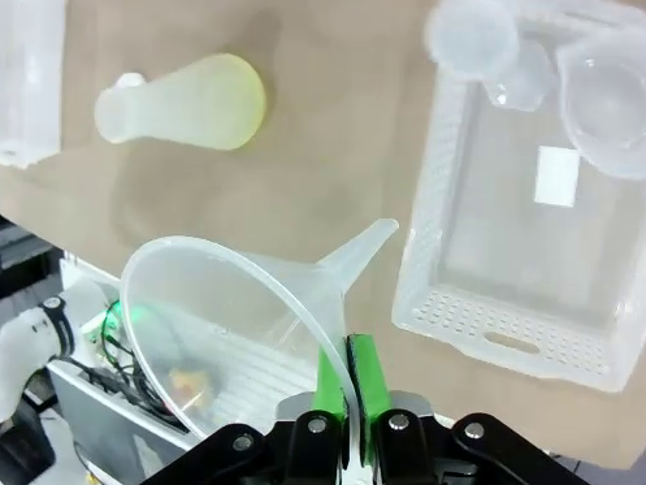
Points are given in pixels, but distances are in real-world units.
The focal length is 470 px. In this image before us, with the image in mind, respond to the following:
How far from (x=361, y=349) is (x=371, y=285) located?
351 mm

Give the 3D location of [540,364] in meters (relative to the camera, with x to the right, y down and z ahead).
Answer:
(0.180, 0.102, 0.353)

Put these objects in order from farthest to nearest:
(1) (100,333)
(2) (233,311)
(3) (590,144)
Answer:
(1) (100,333) > (3) (590,144) > (2) (233,311)

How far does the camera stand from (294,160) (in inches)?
19.19

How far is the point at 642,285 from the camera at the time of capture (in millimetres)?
332

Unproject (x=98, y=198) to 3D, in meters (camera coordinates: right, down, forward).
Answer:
(-0.340, -0.067, 0.653)

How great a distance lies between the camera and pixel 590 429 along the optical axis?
1.368 feet

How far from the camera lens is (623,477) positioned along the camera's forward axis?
1.246 meters

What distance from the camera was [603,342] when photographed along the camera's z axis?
1.253 feet

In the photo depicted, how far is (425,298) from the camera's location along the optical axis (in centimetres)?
43.4

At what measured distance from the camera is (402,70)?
1.346ft

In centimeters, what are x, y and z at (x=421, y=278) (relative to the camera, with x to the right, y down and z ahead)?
(9.5, 3.5, 44.3)

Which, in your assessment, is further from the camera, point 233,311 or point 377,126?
point 377,126

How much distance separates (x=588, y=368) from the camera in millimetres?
345

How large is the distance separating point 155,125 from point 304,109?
15.7 cm

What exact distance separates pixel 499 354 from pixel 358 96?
10.62 inches

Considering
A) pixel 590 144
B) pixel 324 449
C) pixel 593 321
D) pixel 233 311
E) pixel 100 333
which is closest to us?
pixel 324 449

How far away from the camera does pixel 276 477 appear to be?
0.321 feet

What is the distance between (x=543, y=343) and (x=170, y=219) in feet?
1.527

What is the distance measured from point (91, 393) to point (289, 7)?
982 mm

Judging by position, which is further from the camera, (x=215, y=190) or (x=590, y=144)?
(x=215, y=190)

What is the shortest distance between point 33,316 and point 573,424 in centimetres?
91.8

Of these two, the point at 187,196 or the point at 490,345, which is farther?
the point at 187,196
